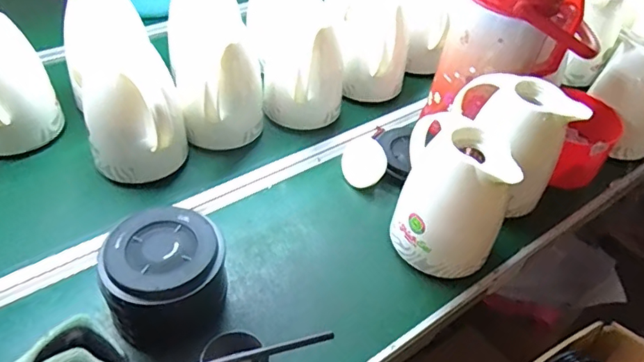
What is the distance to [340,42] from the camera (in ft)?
3.294

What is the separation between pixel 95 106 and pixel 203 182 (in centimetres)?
20.0

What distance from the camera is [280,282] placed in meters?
0.726

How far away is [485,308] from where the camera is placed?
1117 mm

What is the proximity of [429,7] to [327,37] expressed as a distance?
13.86 inches

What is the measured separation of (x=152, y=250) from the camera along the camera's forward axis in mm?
609

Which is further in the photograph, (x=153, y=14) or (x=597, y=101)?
(x=153, y=14)

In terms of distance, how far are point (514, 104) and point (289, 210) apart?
0.385 metres

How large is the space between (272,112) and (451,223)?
39.4 centimetres

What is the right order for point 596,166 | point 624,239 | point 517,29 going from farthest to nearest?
1. point 624,239
2. point 596,166
3. point 517,29

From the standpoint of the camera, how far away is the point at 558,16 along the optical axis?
835mm

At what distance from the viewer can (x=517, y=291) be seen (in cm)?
127.3

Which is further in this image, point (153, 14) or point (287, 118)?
point (153, 14)

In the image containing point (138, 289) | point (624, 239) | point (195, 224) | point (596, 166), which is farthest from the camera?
point (624, 239)

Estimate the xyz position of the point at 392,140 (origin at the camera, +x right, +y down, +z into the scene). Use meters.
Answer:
(0.131, -0.076, 0.938)

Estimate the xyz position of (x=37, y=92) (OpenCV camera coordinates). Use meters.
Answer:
(-0.425, -0.131, 0.753)

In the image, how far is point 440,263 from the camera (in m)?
0.726

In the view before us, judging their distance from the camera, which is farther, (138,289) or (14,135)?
(14,135)

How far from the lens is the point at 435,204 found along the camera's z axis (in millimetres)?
686

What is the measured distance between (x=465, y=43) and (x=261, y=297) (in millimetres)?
529

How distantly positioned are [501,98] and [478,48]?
0.107 meters

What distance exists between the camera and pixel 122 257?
0.584 m

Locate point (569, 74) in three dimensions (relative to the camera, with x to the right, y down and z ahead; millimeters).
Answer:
(572, -246, 1164)
